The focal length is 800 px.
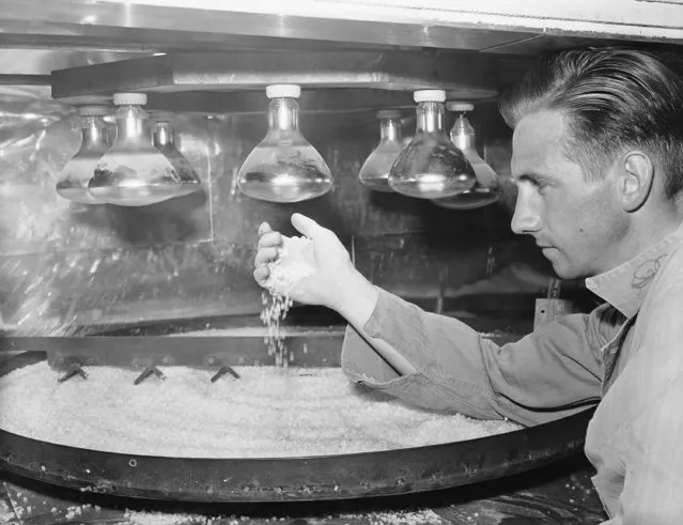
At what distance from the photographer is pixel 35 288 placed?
2779mm

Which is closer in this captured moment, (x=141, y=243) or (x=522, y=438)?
(x=522, y=438)

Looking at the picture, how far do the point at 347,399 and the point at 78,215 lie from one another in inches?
53.0

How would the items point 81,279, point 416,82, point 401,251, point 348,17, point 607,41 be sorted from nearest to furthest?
point 348,17 → point 607,41 → point 416,82 → point 81,279 → point 401,251

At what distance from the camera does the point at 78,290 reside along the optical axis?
113 inches

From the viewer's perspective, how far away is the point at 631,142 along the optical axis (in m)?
1.24

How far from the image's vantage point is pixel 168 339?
7.36 feet

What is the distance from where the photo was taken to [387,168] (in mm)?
1905

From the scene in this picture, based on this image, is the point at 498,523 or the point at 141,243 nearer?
the point at 498,523

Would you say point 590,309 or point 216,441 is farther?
point 590,309

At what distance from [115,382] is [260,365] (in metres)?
0.41

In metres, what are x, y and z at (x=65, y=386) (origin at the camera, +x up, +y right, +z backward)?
(-0.34, -0.75, -2.17)

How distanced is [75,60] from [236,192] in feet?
2.80

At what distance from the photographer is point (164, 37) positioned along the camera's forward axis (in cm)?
137

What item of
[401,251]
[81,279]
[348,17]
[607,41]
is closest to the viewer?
[348,17]

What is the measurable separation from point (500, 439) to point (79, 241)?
74.1 inches

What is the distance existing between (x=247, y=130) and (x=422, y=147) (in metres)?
1.61

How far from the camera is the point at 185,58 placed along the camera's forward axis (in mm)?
1424

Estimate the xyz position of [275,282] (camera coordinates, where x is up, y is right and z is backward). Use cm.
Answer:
(-4, -13, -161)

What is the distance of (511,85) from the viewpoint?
4.94 feet

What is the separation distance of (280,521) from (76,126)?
1715 mm

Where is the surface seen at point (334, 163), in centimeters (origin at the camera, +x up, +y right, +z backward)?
(41, -3, -331)

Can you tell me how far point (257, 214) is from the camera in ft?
10.4
